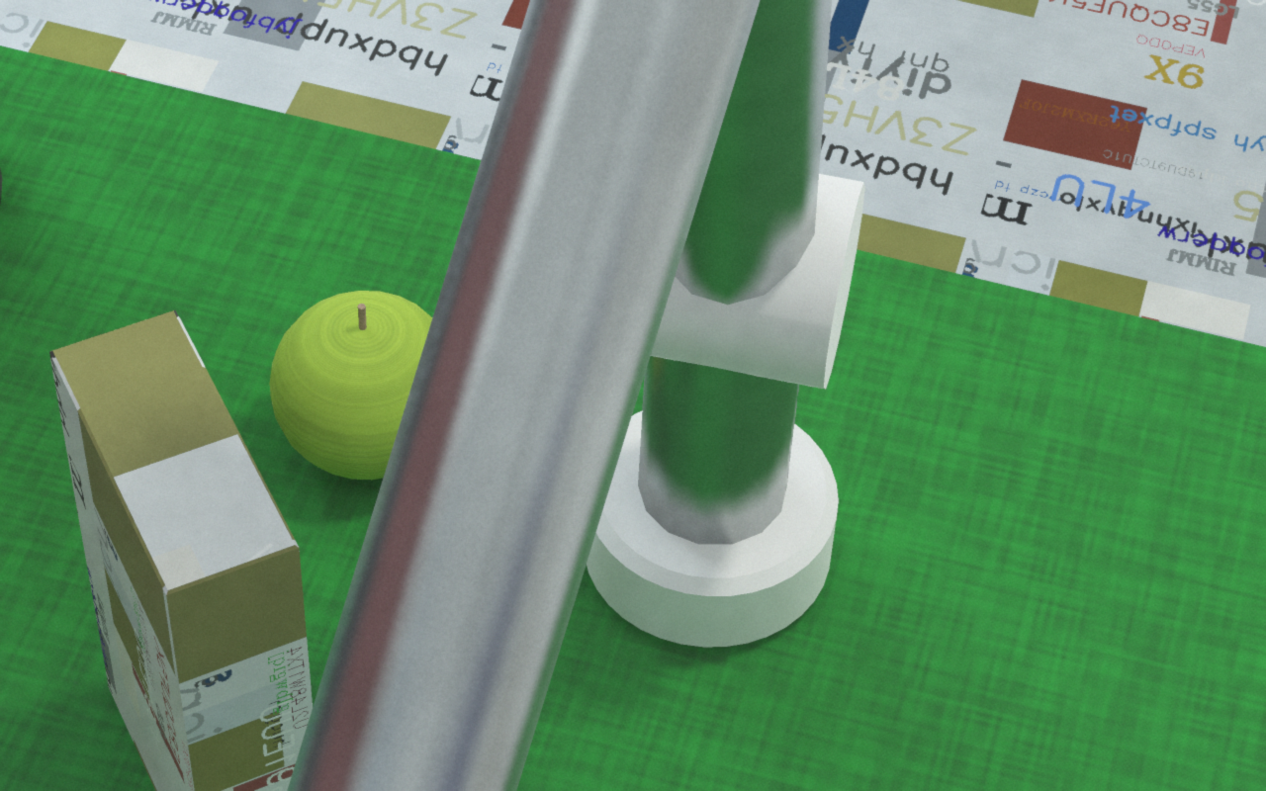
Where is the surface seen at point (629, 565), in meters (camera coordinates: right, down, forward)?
(-0.001, 0.052, 0.925)

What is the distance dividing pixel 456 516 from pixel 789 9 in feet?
0.557

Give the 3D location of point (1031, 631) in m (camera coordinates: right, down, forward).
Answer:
(0.126, 0.075, 0.954)

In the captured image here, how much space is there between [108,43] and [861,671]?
1.190 metres

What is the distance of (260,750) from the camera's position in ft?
2.709

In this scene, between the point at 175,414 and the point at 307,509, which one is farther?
the point at 307,509

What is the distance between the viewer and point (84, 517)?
0.849 metres

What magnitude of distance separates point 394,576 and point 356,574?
14mm

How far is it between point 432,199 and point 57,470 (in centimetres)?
17.1

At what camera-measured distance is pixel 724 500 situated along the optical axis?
0.911 m

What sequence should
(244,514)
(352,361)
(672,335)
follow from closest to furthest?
(244,514) < (672,335) < (352,361)

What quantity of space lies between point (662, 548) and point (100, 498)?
194 mm

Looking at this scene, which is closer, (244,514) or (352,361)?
(244,514)

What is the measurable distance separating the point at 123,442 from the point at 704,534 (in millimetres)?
210

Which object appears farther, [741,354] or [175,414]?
[741,354]

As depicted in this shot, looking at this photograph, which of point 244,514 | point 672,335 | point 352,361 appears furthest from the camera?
point 352,361

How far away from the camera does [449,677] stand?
1.997 feet

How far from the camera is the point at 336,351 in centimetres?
94.6

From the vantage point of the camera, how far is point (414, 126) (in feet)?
6.455

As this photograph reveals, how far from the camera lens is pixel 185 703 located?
793 millimetres

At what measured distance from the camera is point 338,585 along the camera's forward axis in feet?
3.135

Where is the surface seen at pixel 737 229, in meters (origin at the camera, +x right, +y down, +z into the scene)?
(0.028, -0.044, 0.798)

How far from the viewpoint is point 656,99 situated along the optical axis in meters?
0.610
